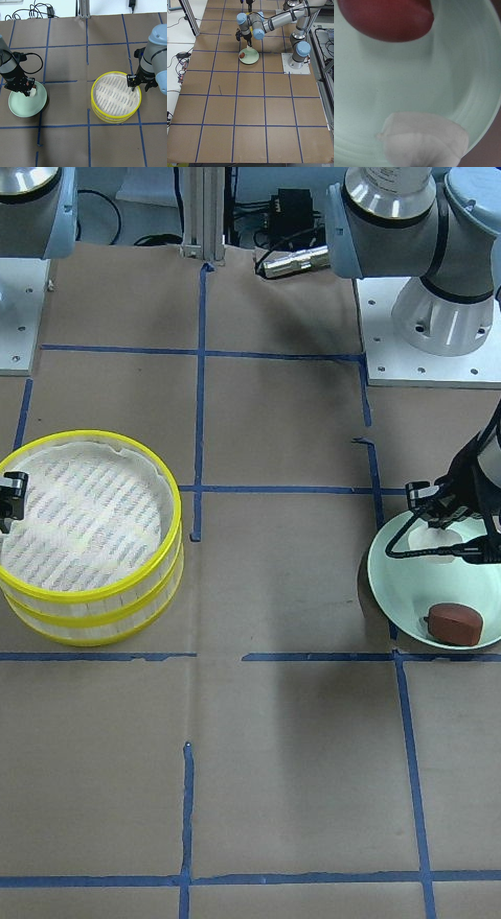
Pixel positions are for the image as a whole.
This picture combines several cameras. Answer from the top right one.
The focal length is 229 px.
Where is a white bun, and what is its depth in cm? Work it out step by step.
Location: (423, 147)
Opposite edges: (379, 133), (466, 151)
Size in the image = √((466 - 379)² + (151 - 133)²) = 89 px
Actual size ≈ 6.5 cm
Depth = focal length · actual size / size in the image = 229 · 6.5 / 89 = 16.7 cm
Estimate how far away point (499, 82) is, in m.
0.182
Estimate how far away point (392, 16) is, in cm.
13.3
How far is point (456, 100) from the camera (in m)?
0.208
